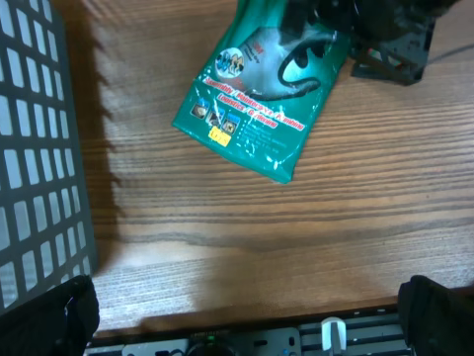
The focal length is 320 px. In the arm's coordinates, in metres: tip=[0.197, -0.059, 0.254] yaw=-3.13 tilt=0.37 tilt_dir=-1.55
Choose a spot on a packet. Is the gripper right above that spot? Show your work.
Packet: pixel (262, 94)
Where the gripper would land: (251, 188)
Offset right in the image ≈ 0.010 m
Offset up in the image ≈ 0.101 m
Image right, in the arm's axes = (cos(yaw), sin(yaw)) = (cos(-3.13), sin(-3.13)) = (-1.000, -0.012)
Image up, in the arm's axes = (-sin(yaw), cos(yaw)) = (0.012, -1.000)
Move = offset right · image right + offset up · image up = 0.010 · (-1.000, -0.012) + 0.101 · (0.012, -1.000) = (-0.009, -0.101) m
Goal = tip + move = (0.197, -0.059) + (-0.009, -0.101) = (0.188, -0.160) m
Distance to move = √((-0.009)² + (-0.101)²) = 0.101 m
Lined up (within 0.02 m)? 0.101 ≥ 0.02, so no
